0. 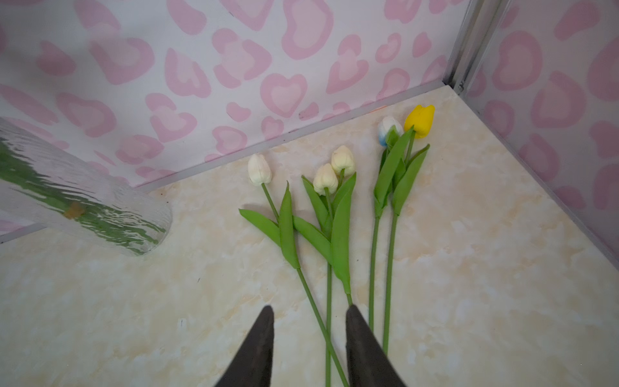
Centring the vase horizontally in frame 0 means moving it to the right.
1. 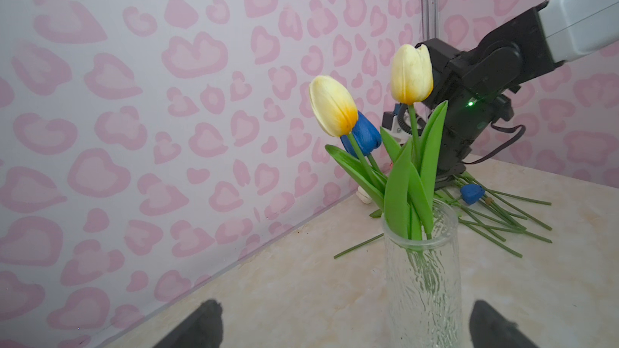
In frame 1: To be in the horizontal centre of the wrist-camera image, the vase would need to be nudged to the left.
